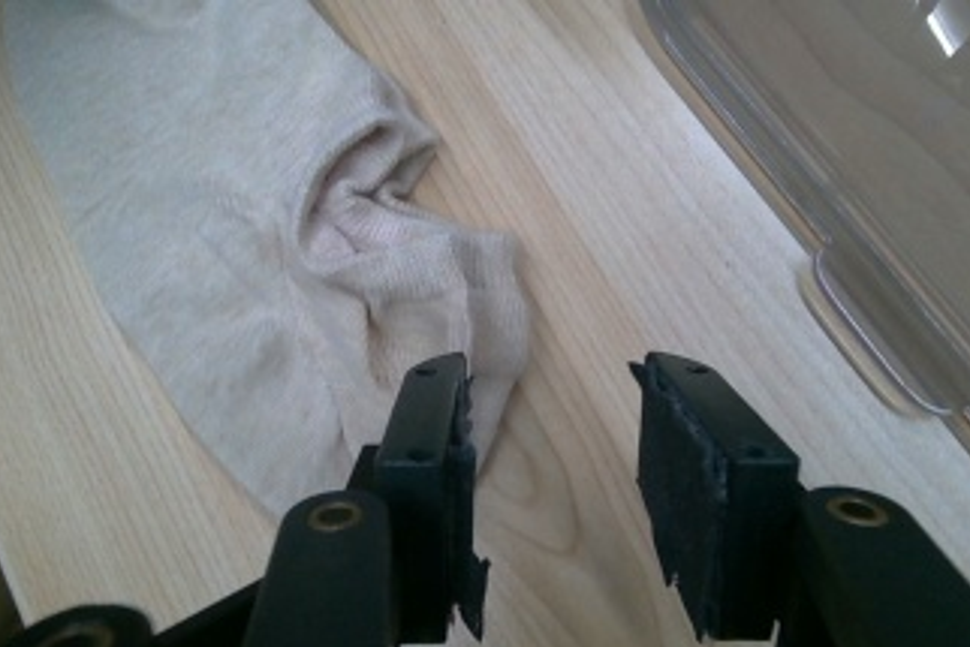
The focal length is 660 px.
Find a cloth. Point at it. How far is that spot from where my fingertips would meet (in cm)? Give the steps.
Where the fingertips would meet: at (550, 399), depth ≈ 11.2 cm
Cloth: at (236, 145), depth ≈ 16.7 cm
Forward = object depth − fingertip depth = 16.7 − 11.2 = 5.5 cm
Right of the fingertips ≈ -7.6 cm
Down from the fingertips ≈ -6.1 cm
Straight-line distance = √(forward² + right² + down²) = √(5.5² + (-7.6)² + (-6.1)²) = 11.2 cm
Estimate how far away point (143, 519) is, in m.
0.152
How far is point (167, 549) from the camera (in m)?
0.150
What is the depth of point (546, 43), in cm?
16.2
